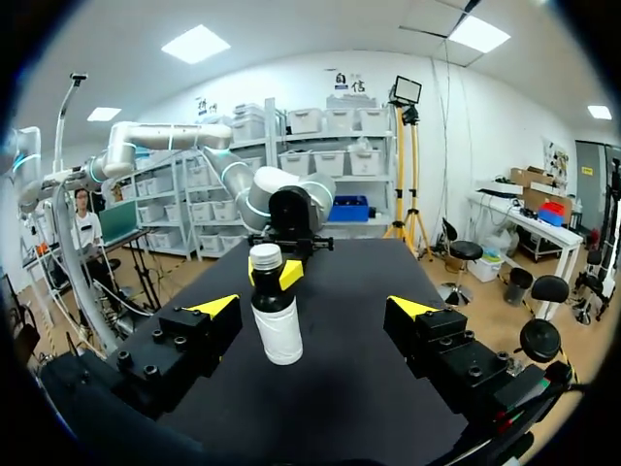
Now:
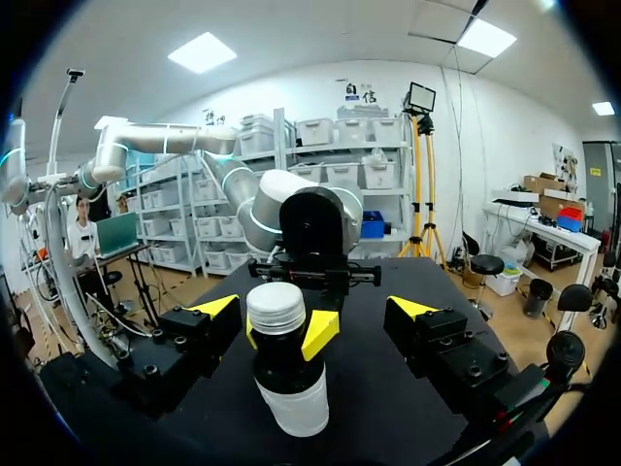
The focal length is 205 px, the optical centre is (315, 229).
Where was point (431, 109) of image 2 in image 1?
[416, 101]
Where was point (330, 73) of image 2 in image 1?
[320, 62]
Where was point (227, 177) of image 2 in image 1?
[226, 170]
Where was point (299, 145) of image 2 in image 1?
[289, 132]
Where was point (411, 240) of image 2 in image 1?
[394, 224]
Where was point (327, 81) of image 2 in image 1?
[317, 70]
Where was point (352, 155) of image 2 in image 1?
[340, 143]
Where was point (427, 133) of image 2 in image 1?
[412, 123]
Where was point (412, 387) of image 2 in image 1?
[367, 334]
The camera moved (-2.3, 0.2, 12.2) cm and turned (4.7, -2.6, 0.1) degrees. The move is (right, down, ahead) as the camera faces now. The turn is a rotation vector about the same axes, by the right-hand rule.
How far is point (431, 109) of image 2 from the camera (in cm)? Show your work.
Match in image 1: (416, 101)
Lens distortion: too large to triangulate
Estimated depth ≈ 127.6 cm
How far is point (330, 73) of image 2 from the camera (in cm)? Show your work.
Match in image 1: (320, 62)
Lens distortion: too large to triangulate
Estimated depth ≈ 194.7 cm
